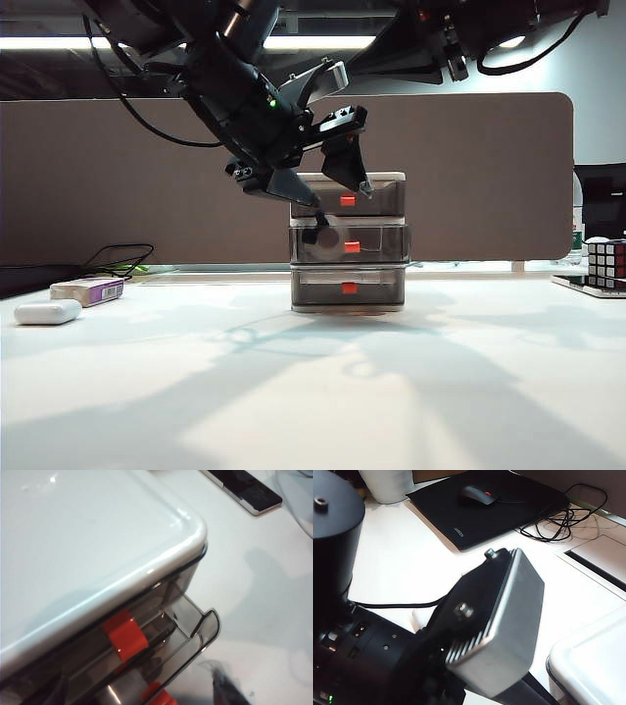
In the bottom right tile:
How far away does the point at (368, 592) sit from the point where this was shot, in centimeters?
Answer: Around 59.6 centimeters.
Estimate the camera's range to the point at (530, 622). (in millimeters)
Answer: Roughly 125 millimeters from the viewpoint.
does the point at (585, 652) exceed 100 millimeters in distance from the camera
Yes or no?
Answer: yes
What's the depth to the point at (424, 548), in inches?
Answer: Roughly 27.1 inches from the viewpoint.
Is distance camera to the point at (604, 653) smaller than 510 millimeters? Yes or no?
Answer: yes
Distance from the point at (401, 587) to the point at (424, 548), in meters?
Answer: Approximately 0.131 meters.
